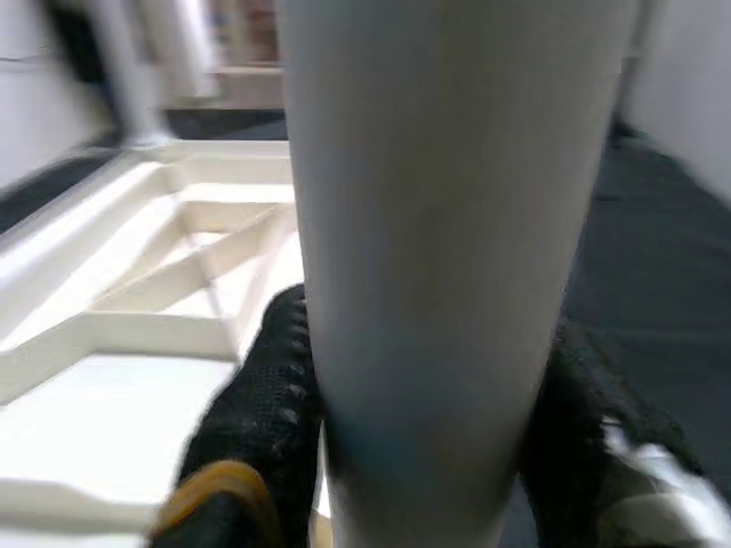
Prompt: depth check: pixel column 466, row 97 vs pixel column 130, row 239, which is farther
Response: Pixel column 130, row 239.

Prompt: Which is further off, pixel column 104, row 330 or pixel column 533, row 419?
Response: Pixel column 104, row 330.

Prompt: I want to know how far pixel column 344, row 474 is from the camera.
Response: Roughly 68 mm.

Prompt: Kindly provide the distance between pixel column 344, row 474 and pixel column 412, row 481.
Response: Roughly 11 mm.

